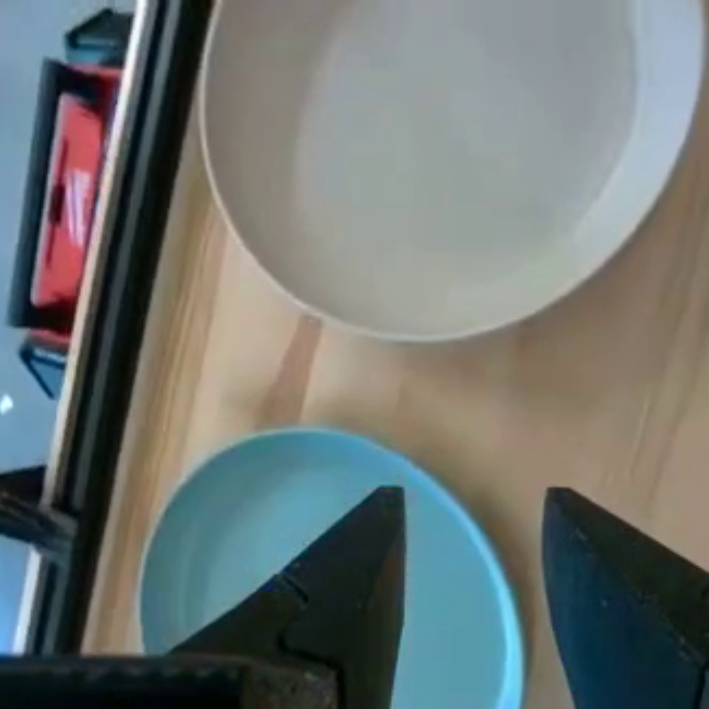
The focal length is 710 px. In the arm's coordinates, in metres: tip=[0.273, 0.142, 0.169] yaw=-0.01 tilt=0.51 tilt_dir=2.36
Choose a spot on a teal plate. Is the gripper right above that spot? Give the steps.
Teal plate: pixel (235, 540)
Going straight down, the gripper lands at: (615, 444)
Gap right in the image ≈ -0.176 m
Gap up in the image ≈ -0.050 m
Image right, in the arm's axes = (cos(yaw), sin(yaw)) = (cos(-0.01), sin(-0.01)) = (1.000, -0.010)
Image up, in the arm's axes = (-sin(yaw), cos(yaw)) = (0.010, 1.000)
Move = gap right × image right + gap up × image up = -0.176 × (1.000, -0.010) + (-0.050) × (0.010, 1.000) = (-0.176, -0.048) m
Target = tip + move = (0.273, 0.142) + (-0.176, -0.048) = (0.097, 0.094) m
Length of the move = √((-0.176)² + (-0.048)²) = 0.182 m
Lined up (within 0.02 m)? 0.182 ≥ 0.02, so no
